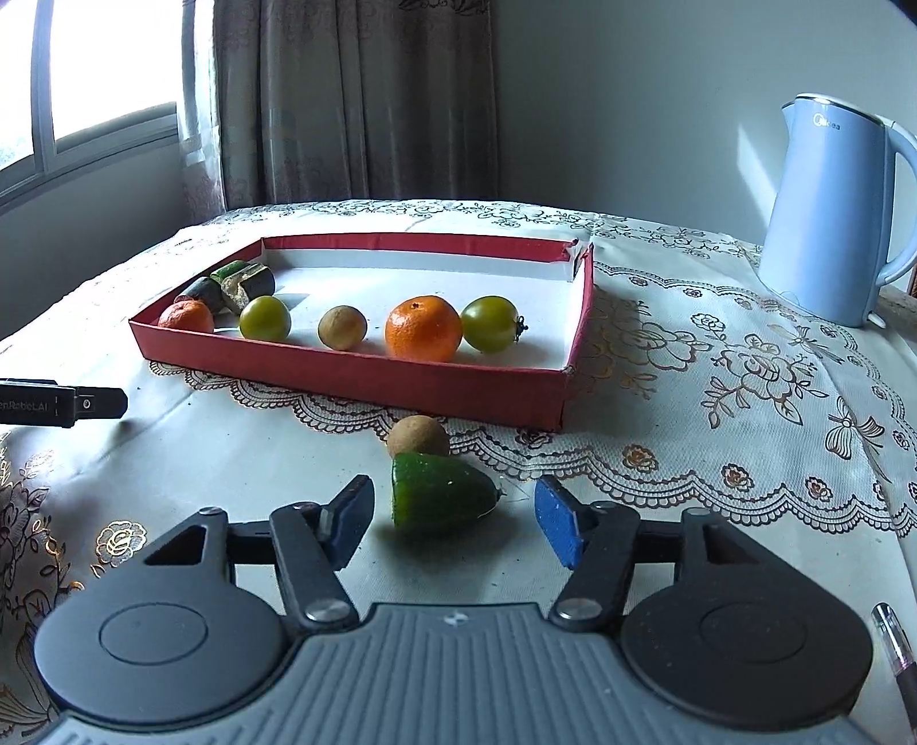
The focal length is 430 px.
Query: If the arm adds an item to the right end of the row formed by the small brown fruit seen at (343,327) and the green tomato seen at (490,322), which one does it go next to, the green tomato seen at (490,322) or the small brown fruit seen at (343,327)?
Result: The green tomato.
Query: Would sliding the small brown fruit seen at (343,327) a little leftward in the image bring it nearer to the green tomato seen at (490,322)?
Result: No.
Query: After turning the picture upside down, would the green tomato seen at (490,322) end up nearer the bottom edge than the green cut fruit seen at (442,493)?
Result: Yes.
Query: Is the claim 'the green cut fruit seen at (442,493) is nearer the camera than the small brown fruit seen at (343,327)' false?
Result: No.
